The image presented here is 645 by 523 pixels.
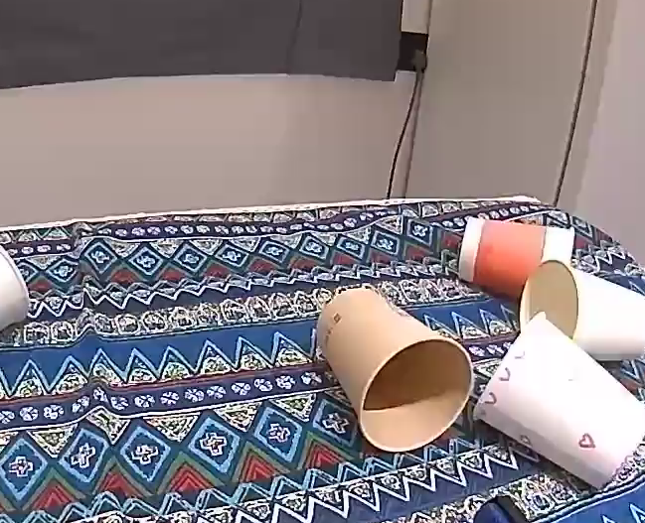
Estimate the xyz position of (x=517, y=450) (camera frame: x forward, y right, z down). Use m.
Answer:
(0.338, 0.119, 0.108)

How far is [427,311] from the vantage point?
0.47 metres

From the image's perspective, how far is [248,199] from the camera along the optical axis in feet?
4.30

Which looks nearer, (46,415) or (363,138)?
(46,415)

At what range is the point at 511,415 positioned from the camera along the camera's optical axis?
0.32m

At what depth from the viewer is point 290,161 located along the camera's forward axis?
1.31m

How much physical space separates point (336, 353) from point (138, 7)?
0.93 metres

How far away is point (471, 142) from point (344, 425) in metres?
0.99

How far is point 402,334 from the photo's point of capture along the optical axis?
31.3 centimetres

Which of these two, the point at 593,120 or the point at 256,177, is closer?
the point at 593,120

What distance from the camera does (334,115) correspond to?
130.4 cm

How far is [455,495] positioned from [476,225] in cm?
25.5

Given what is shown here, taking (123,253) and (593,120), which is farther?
(593,120)

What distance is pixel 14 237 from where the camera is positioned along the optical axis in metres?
0.48

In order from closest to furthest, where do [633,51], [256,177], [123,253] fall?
1. [123,253]
2. [633,51]
3. [256,177]

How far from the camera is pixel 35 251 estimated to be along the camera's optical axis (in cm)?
46.9

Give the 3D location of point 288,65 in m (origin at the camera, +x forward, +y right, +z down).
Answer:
(1.210, -0.059, -0.402)

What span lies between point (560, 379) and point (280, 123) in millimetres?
1035

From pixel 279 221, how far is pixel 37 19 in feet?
2.38

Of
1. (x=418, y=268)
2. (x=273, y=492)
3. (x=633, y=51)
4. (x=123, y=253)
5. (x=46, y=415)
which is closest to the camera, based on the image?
(x=273, y=492)

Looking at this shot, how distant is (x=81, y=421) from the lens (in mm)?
304

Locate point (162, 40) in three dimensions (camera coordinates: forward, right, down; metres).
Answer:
(1.080, -0.288, -0.427)

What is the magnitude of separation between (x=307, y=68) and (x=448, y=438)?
1.03 m
